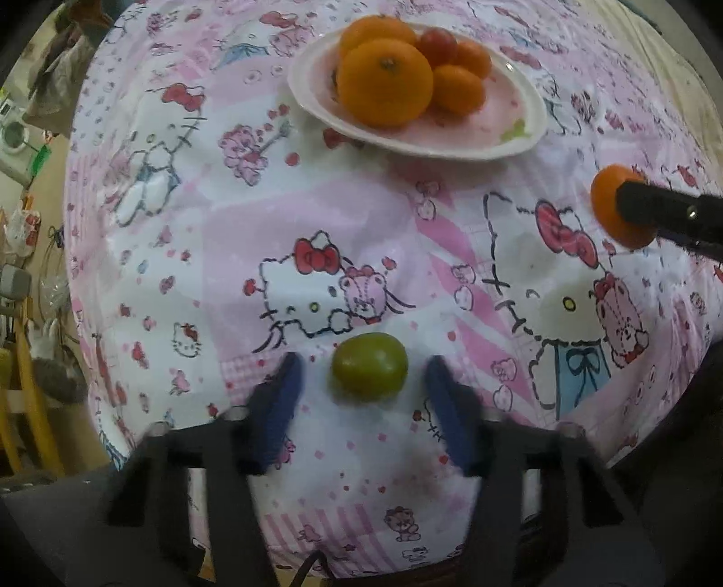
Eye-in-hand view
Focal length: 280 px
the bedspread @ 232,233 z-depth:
14 cm.
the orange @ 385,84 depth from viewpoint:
12 cm.
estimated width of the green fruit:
3 cm.
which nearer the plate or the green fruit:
The green fruit.
